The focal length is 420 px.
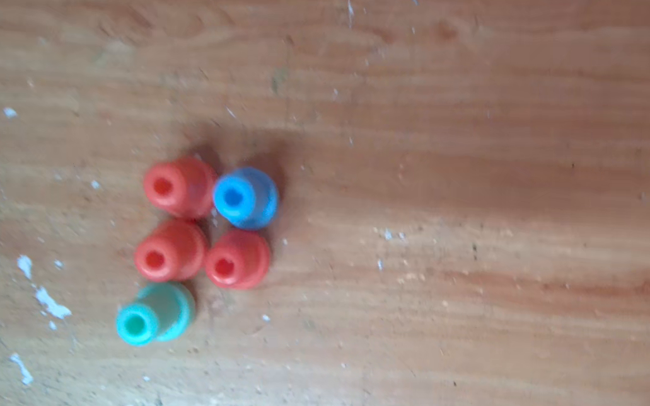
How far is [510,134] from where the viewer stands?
206mm

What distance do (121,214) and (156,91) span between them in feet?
0.19

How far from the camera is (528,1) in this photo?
0.681ft

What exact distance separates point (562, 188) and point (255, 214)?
0.15 metres

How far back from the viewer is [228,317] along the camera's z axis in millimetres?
212

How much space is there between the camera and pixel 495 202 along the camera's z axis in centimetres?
20.6

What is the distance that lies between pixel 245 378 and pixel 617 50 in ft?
0.79

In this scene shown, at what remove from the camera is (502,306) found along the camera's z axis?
0.20 metres

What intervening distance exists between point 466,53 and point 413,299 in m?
0.12

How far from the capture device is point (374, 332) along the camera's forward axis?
208 mm

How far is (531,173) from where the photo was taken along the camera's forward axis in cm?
20.5

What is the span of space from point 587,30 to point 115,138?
0.766 ft

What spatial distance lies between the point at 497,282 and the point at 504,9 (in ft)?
0.41

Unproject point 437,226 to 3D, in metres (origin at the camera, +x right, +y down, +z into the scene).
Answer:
(0.057, 0.012, 0.207)

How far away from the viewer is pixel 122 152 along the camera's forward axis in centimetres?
21.7

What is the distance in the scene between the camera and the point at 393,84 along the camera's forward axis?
0.690 ft

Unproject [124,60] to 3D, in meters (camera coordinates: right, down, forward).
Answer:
(-0.091, -0.060, 0.218)

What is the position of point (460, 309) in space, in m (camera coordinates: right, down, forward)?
(0.070, 0.051, 0.206)
